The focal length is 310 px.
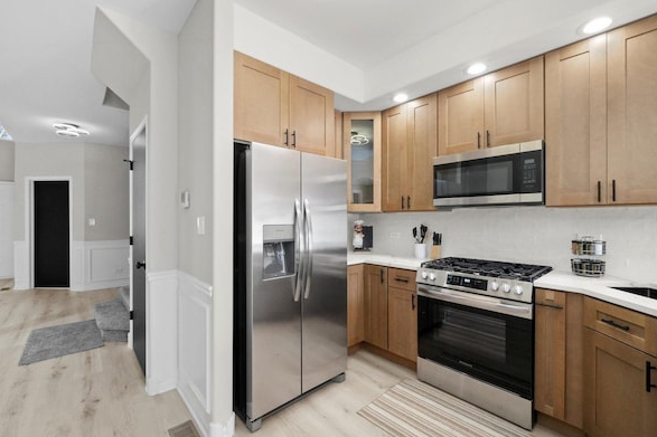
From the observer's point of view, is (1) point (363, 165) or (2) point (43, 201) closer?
(1) point (363, 165)

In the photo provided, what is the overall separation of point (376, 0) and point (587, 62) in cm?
141

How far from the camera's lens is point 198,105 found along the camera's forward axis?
204 centimetres

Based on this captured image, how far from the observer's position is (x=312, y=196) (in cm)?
229

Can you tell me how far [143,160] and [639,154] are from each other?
3421mm

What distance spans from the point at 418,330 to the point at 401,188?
130 centimetres

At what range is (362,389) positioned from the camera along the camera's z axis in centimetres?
245

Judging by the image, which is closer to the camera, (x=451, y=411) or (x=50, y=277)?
(x=451, y=411)

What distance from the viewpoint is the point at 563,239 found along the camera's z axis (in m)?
2.35

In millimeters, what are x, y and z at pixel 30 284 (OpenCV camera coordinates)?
(-5432, 1205, 5664)

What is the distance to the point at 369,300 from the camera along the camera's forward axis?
299 centimetres

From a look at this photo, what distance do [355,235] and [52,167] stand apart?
5817 millimetres

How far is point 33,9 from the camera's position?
2.07 metres

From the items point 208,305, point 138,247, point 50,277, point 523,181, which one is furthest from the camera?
point 50,277

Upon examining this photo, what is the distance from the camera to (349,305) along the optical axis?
2.89 meters

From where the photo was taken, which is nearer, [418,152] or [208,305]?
[208,305]

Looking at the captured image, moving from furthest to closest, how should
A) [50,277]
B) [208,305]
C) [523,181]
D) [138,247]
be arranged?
[50,277], [138,247], [523,181], [208,305]

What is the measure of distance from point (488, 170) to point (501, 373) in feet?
4.77

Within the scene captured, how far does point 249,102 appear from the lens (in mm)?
2155

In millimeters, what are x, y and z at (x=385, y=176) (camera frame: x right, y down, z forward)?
(581, -433, 3184)

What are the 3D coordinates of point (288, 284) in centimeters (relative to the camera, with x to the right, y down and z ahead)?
(-28, 45, 213)

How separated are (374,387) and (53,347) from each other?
130 inches

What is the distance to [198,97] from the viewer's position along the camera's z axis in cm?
204
